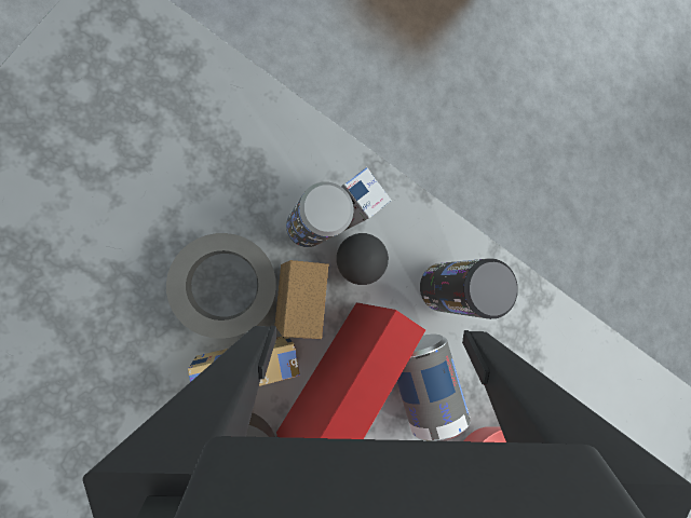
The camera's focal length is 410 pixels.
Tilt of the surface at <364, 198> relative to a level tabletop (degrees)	1
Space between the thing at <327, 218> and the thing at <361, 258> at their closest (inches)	0.7
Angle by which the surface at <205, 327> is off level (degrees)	0
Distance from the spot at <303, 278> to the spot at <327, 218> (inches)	2.6
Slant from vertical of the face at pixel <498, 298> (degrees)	90
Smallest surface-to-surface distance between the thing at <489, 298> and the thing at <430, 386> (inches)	1.2
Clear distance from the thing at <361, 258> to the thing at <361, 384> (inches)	0.9
